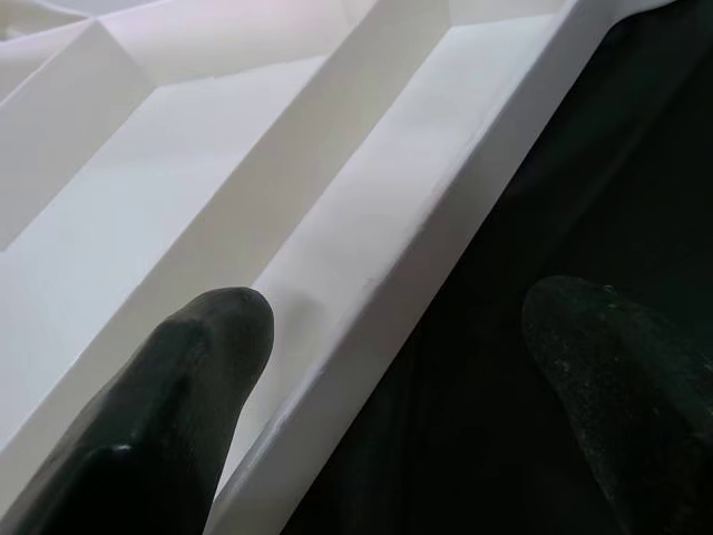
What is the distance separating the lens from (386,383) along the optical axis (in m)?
0.125

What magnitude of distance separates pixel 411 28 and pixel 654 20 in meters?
0.088

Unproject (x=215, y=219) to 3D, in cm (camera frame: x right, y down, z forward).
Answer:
(-4.6, -1.5, 14.5)

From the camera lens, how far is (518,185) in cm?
15.3

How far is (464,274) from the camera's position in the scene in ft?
0.468

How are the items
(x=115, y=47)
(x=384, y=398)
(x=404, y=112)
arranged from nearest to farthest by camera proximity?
(x=384, y=398) → (x=404, y=112) → (x=115, y=47)

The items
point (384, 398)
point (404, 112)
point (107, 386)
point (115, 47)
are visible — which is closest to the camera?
point (107, 386)

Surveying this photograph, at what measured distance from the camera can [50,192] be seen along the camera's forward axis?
24.1 centimetres

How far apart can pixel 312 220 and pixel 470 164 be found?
6.7 centimetres

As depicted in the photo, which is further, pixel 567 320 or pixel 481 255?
pixel 481 255

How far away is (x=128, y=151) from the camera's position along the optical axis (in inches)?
9.32

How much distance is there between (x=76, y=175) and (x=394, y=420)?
0.223 meters

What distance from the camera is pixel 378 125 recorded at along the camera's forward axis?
0.179 meters

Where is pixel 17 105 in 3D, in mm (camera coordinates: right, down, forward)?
(-170, -79, 226)

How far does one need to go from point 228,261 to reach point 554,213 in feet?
0.342

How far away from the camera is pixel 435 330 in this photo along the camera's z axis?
13.4 cm

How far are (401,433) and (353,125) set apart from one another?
111 mm

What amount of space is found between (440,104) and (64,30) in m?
0.217

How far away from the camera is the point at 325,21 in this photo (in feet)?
0.664

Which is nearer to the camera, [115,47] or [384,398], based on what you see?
[384,398]

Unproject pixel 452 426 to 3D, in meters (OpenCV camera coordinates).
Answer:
(0.024, 0.042, 0.118)

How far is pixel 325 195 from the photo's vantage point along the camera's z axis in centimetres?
16.7

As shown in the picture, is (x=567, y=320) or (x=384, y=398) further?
(x=384, y=398)
